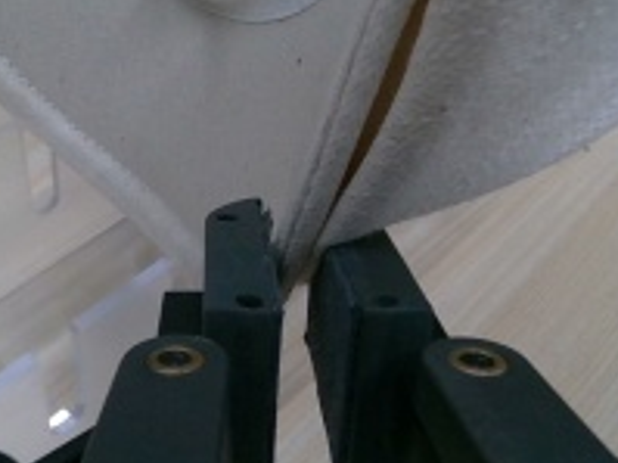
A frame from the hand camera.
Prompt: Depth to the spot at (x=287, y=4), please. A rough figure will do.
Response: The camera is 16 cm from the spot at (x=287, y=4).

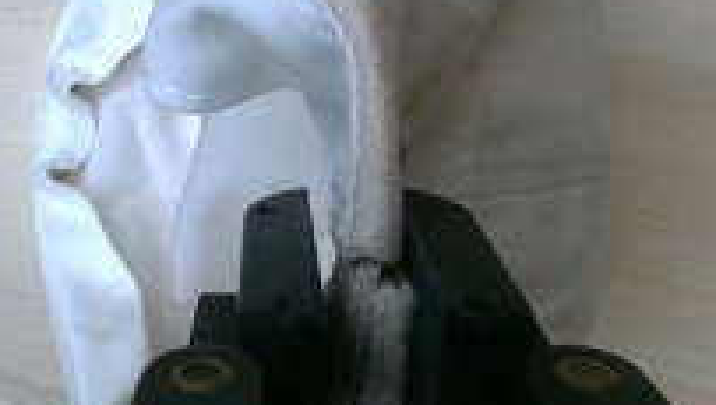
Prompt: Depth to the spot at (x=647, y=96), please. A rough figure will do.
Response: The camera is 21 cm from the spot at (x=647, y=96).

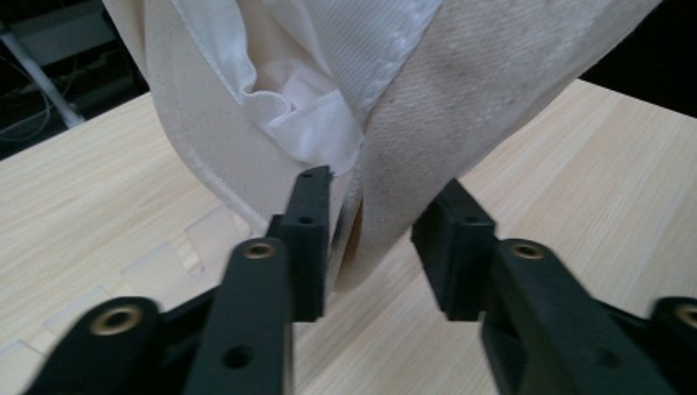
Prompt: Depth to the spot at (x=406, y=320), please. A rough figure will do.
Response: The camera is 23 cm from the spot at (x=406, y=320).

